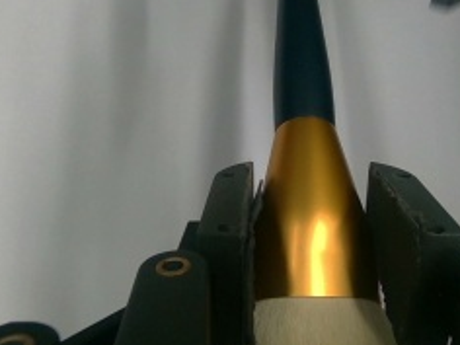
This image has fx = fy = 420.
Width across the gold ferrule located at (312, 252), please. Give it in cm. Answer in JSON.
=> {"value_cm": 1.9}
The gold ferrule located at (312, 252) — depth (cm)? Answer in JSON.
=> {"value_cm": 7.4}
